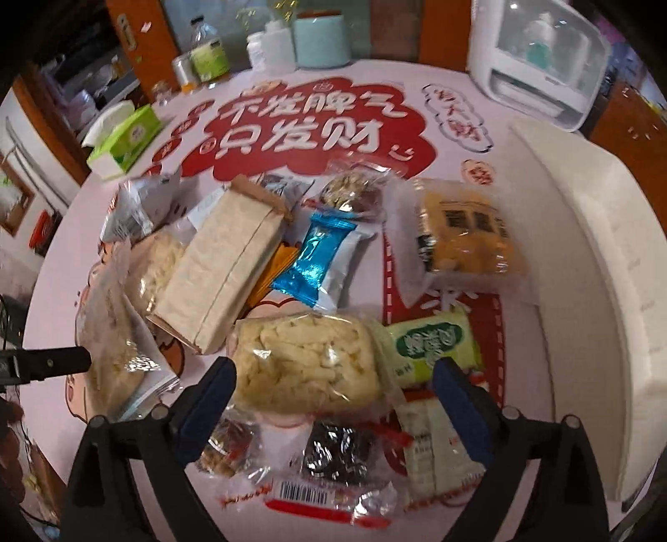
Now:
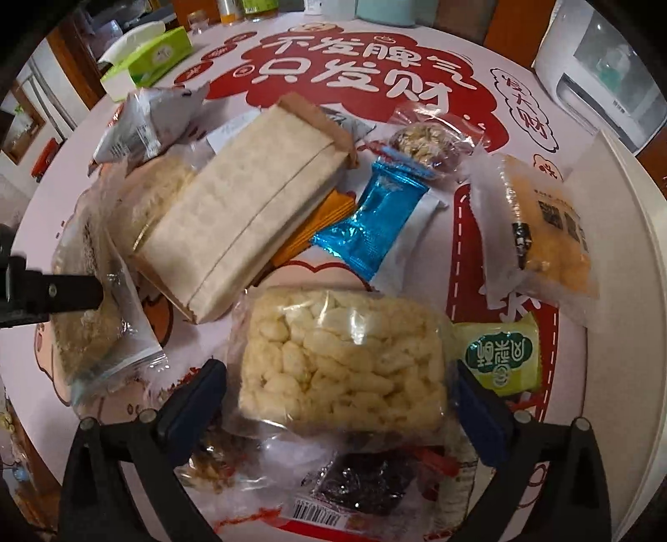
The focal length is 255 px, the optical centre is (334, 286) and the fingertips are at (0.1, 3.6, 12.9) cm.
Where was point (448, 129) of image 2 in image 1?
[368, 169]
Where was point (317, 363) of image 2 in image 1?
[282, 365]
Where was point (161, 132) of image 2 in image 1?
[152, 215]
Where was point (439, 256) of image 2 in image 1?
[370, 277]
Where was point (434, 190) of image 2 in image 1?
[362, 225]
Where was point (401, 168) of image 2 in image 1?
[332, 215]
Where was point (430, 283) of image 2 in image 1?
[364, 300]
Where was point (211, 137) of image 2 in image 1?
[190, 216]
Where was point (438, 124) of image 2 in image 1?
[360, 168]
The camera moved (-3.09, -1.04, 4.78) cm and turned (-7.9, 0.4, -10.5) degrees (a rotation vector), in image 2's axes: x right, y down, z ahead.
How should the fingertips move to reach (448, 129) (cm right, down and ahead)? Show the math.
Match in image 1: (368, 169)
Lens distortion: too large to triangulate
Depth by eye: about 13.8 cm
Right of the camera: about 7.9 cm
Down from the camera: about -10.9 cm
From the fingertips = (right, down, depth) - fingertips = (7.9, -10.9, 13.8) - (0.1, 3.6, 12.9) = (7.8, -14.5, 0.9) cm
Between the fingers? no
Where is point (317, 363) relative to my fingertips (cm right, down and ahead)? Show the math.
Match in image 1: (282, 365)
Lens distortion: too large to triangulate
Depth by eye: about 9.2 cm
Right of the camera = (x - centre x) * depth / focal length = (317 - 334) * 9.2 / 255 = -0.6 cm
Down from the camera = (y - centre y) * depth / focal length = (363 - 286) * 9.2 / 255 = 2.8 cm
From the fingertips = (right, down, depth) - fingertips = (-0.6, 2.8, 9.2) - (0.1, 3.6, 12.9) = (-0.7, -0.8, -3.7) cm
Between the fingers? maybe
